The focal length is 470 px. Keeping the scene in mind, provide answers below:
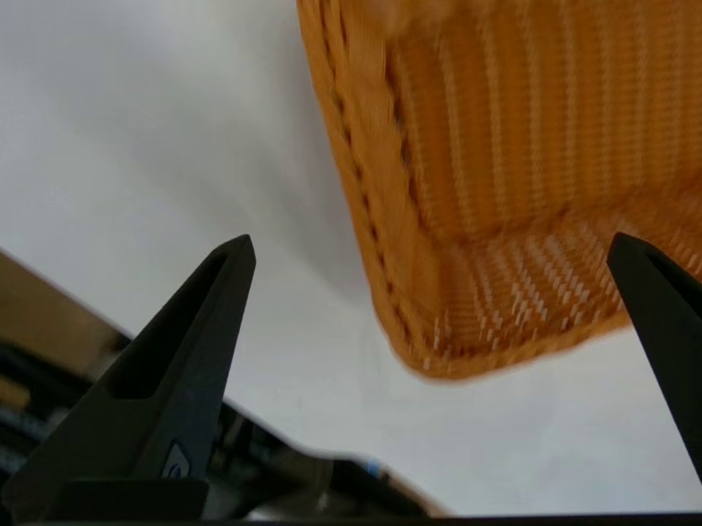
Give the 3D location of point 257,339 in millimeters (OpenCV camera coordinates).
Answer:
(-57, 47, 299)

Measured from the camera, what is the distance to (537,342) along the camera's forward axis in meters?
0.22

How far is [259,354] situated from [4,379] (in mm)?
150

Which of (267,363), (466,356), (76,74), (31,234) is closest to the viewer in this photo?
(466,356)

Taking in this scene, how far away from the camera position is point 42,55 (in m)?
0.24

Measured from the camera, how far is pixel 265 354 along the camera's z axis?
11.92 inches

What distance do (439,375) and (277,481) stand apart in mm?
222

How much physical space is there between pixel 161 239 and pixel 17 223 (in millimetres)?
69

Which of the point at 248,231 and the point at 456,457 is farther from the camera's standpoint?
the point at 456,457

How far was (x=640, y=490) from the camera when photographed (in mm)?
393

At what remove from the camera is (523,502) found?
0.38 meters

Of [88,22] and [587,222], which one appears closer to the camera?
[88,22]

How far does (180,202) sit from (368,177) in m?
0.13

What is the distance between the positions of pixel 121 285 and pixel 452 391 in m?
0.22

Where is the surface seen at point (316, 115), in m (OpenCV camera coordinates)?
(-0.018, -0.080, 0.259)

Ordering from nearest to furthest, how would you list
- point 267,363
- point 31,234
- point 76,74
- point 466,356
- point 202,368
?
1. point 202,368
2. point 466,356
3. point 76,74
4. point 31,234
5. point 267,363

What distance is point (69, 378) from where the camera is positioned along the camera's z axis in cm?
32.7

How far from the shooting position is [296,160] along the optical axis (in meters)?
0.27

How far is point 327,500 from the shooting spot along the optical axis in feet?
1.30

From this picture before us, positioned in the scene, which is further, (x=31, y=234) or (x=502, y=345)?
(x=31, y=234)

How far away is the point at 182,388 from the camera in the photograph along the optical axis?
0.265ft

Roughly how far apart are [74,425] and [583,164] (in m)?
0.29

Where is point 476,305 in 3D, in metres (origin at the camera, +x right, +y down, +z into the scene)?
(0.067, 0.022, 0.245)
